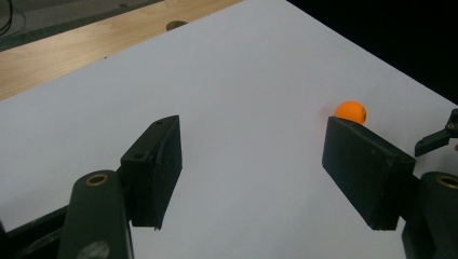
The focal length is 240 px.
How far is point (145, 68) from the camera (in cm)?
31.7
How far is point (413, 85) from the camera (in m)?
0.425
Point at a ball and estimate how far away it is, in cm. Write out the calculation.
Position in the image: (350, 112)
Opposite edges: (338, 106), (365, 115)
Span in pixels = √((365 - 338)² + (115 - 106)²) = 28 px
Real span ≈ 3.6 cm
Distance from the camera = focal length · real span / span in pixels = 240 · 3.6 / 28 = 30.9 cm
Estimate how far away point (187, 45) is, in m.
0.361
